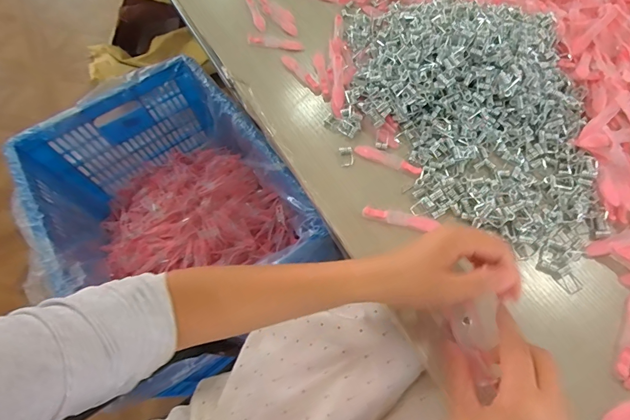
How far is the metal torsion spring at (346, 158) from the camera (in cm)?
41.5
